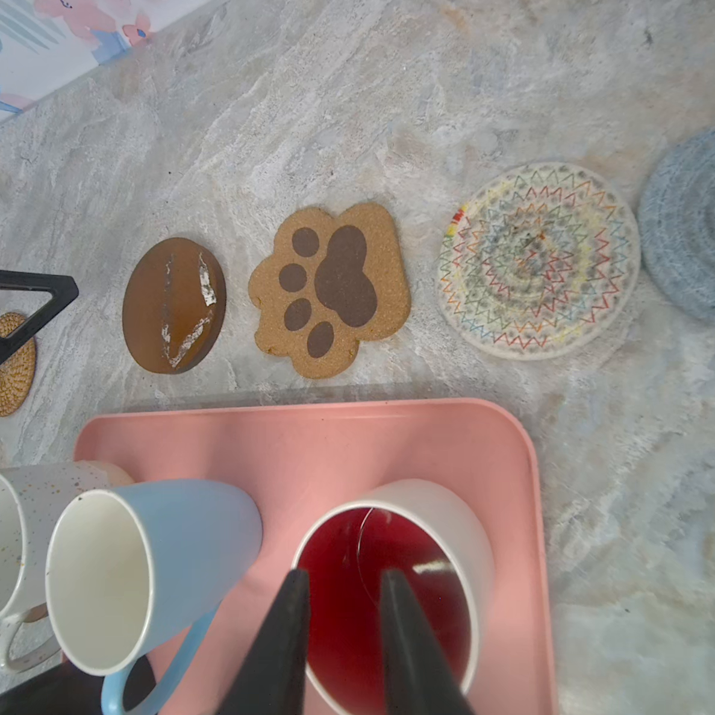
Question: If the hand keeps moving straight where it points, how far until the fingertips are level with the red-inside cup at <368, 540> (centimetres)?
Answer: The red-inside cup at <368, 540>: 11.2 centimetres.

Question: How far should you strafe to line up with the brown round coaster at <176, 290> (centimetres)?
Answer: 15.1 centimetres left or so.

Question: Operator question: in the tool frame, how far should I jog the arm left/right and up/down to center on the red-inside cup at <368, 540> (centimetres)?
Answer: The sideways and vertical offset from the gripper's axis to the red-inside cup at <368, 540> is 1.0 centimetres right and 11.2 centimetres down.

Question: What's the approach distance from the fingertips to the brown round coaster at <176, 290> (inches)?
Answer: It's 10.8 inches.

